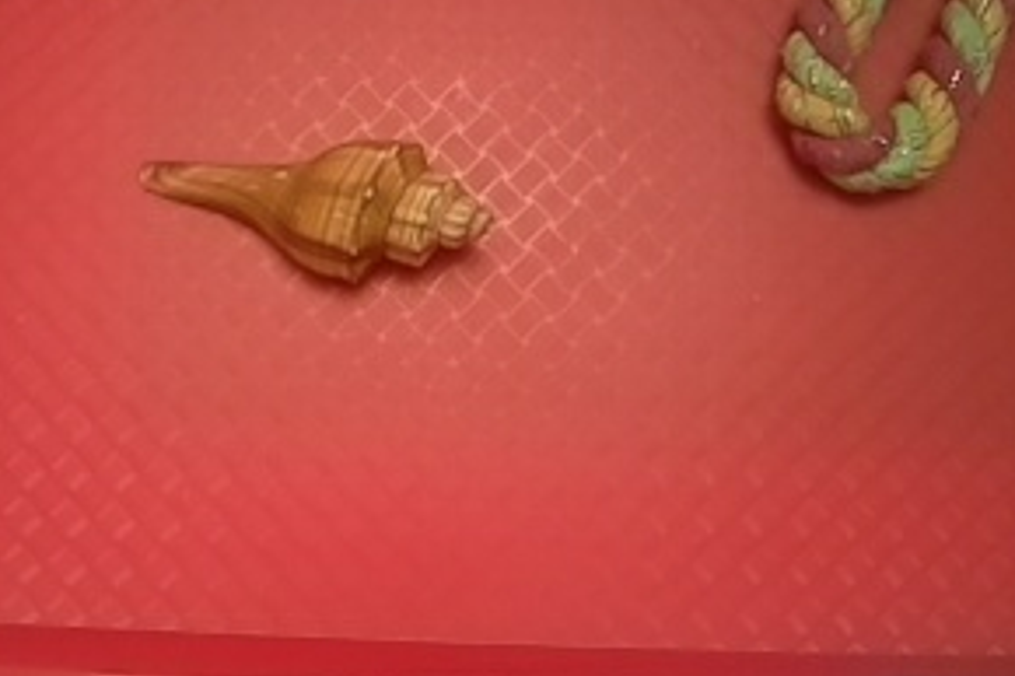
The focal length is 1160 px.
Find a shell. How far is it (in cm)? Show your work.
Position in the image: (327, 204)
Opposite edges: (314, 161), (327, 282)
Size in the image = √((327 − 314)² + (282 − 161)²) = 122 px
True size ≈ 2.9 cm
Depth = focal length × true size / size in the image = 1160 × 2.9 / 122 = 27.6 cm
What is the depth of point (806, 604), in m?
0.283
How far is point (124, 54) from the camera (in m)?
0.299
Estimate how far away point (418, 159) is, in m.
0.274
